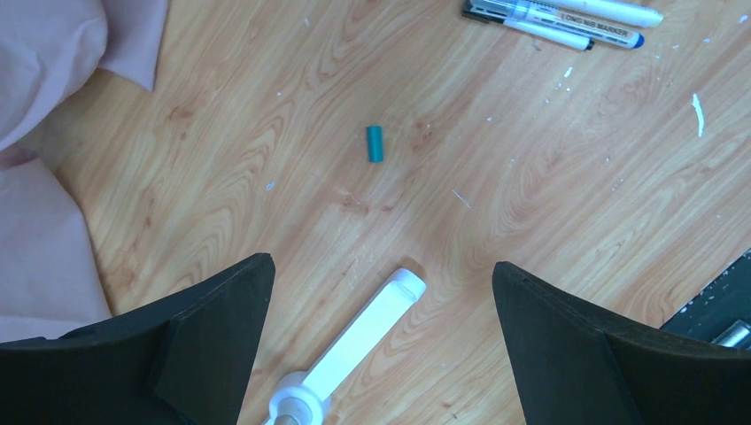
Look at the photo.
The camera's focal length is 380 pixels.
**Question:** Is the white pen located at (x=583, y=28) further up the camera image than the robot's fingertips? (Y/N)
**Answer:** Y

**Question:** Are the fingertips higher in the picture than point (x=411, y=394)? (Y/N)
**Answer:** Y

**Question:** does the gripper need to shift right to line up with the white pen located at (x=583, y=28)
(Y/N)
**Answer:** Y

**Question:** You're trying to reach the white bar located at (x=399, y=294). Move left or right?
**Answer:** right

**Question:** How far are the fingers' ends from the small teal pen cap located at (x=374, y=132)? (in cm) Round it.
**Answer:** 20 cm

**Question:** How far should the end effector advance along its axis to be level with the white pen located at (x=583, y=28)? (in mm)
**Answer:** 214 mm

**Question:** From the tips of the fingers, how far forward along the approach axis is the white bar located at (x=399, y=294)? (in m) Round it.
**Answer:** 0.08 m

